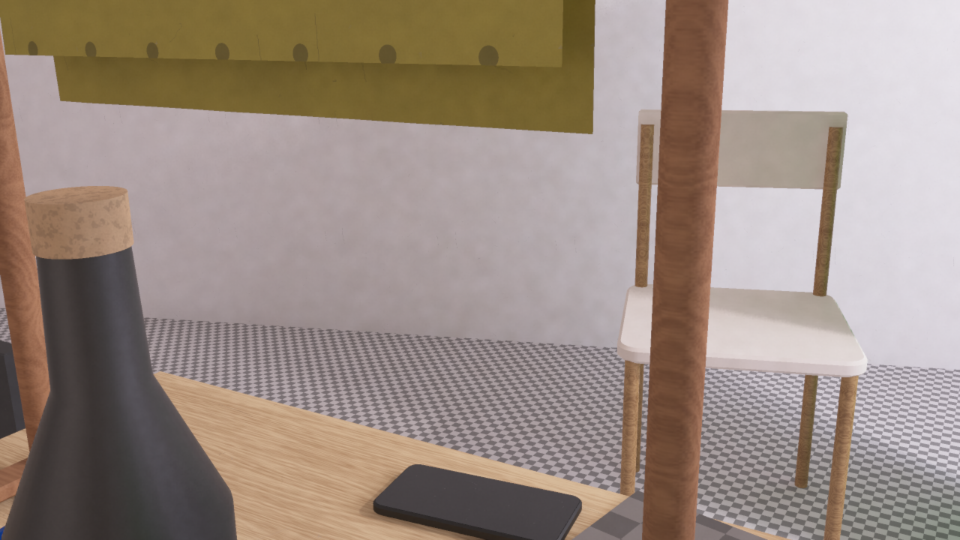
farther from camera: the point at (385, 361) or the point at (211, 396)?
=> point at (385, 361)
Estimate, in the real 3D scene, the distance from the point at (503, 379) to the phone at pixel (478, 505). Use cm. Round it.
=> 202
From where this photo was taken, how far away is the point at (503, 379), in cm? Round it.
=> 267
